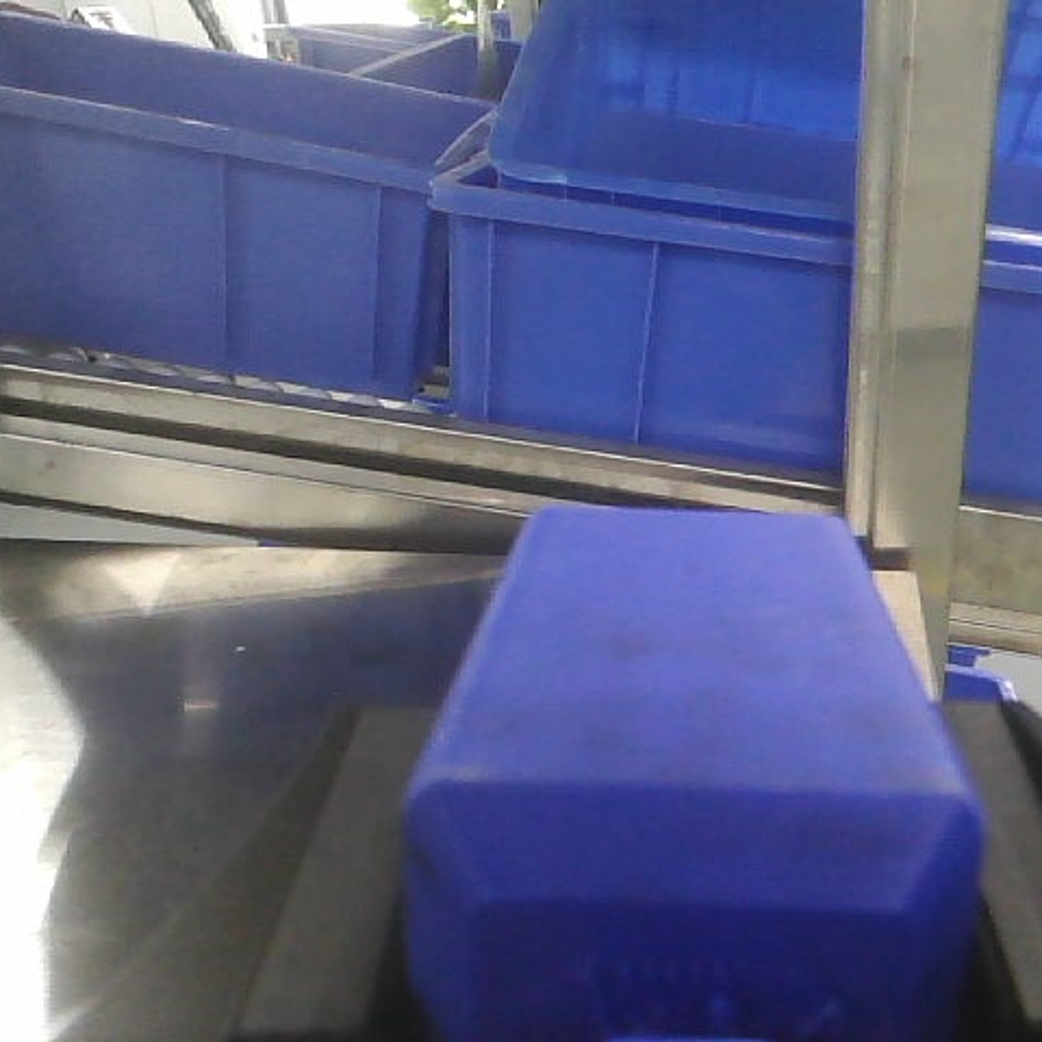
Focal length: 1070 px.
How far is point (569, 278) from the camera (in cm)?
65.1
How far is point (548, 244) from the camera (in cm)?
64.2
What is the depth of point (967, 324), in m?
0.567
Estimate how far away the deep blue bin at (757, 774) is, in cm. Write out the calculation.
Real size: about 3.9 cm
Edge pixels: (415, 774), (962, 774)
Size in the image = 962 - 415 = 547 px
Depth = focal length * real size / size in the image = 1070 * 3.9 / 547 = 7.6 cm
